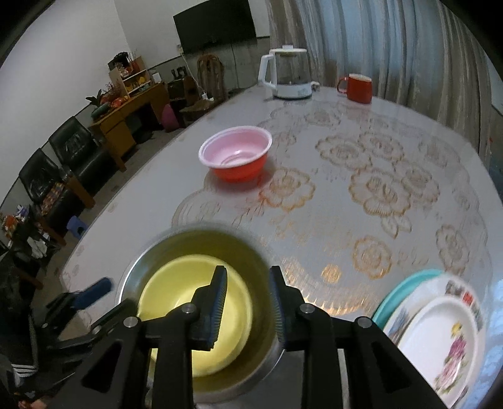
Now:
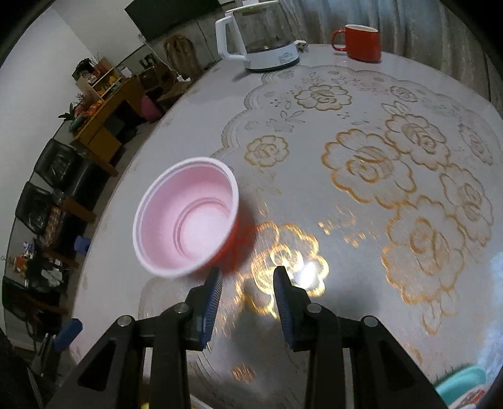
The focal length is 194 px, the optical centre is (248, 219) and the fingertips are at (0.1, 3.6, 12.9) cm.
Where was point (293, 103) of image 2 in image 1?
[302, 119]
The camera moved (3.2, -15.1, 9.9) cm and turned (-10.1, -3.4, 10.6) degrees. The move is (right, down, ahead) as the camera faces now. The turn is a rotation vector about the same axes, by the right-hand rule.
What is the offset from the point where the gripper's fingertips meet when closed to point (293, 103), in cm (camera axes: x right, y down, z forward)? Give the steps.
Same point in image 1: (302, 119)
Lens distortion: too large to triangulate
Depth ≈ 25.6 cm
Right of the camera ≈ 7.0 cm
Down from the camera ≈ -18.2 cm
Offset = (right, down, depth) - fingertips = (7.0, -18.2, 25.6) - (0.1, 3.6, 12.9) = (6.9, -21.8, 12.7) cm
Between the fingers? no
